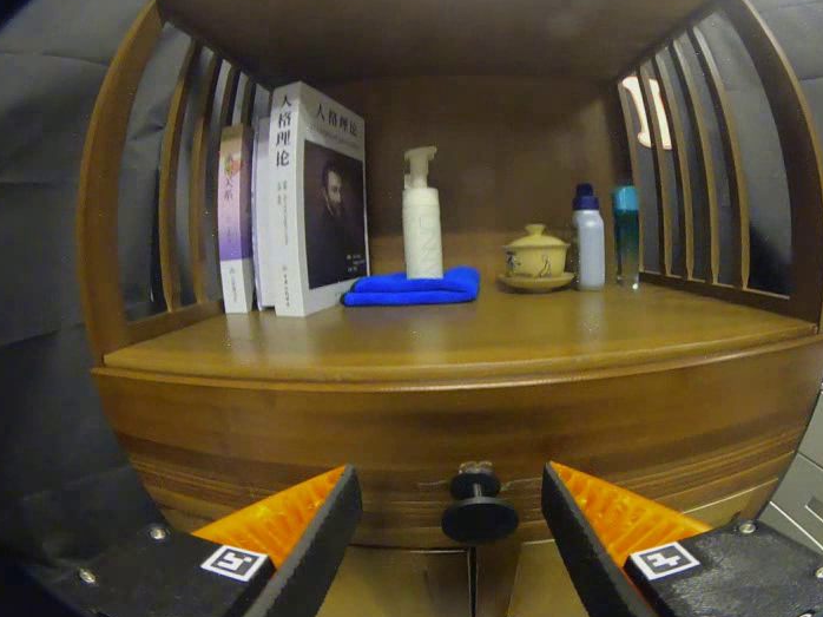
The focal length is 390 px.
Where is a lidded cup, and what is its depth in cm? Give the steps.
Location: (535, 257)
Edges: (505, 258), (567, 258)
Apparent span = 567 − 505 = 62 px
Physical span ≈ 7.0 cm
Distance from the camera = focal length × physical span / apparent span = 390 × 7.0 / 62 = 44.0 cm
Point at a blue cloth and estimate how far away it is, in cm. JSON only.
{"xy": [412, 287], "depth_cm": 37.9}
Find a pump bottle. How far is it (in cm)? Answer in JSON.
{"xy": [422, 216], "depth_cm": 41.8}
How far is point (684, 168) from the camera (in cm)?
34.9
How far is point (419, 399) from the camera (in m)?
0.186
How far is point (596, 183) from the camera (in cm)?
50.7
